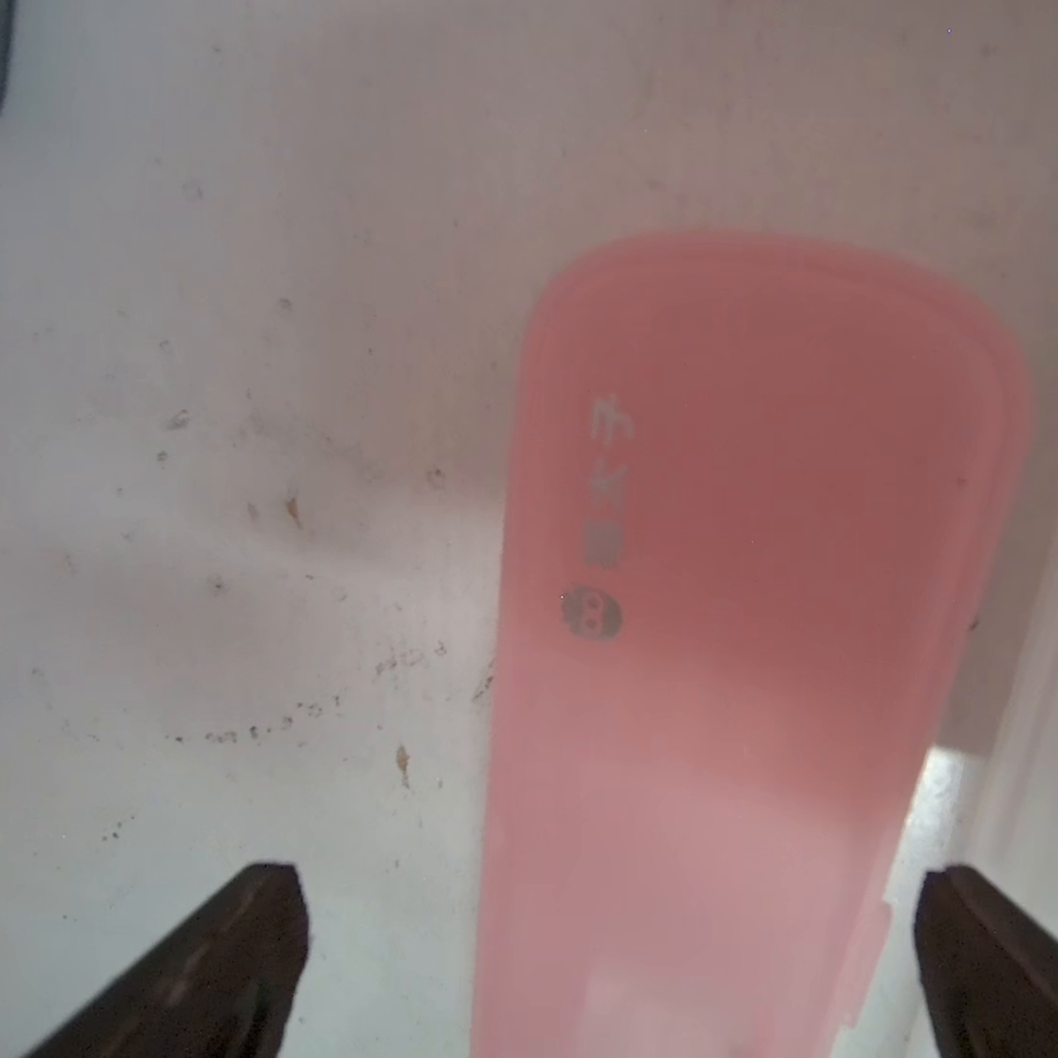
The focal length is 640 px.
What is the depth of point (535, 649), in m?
0.14
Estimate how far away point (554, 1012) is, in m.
0.16
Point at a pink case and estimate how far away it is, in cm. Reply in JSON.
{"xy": [769, 446], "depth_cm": 10.9}
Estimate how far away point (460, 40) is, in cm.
10.7
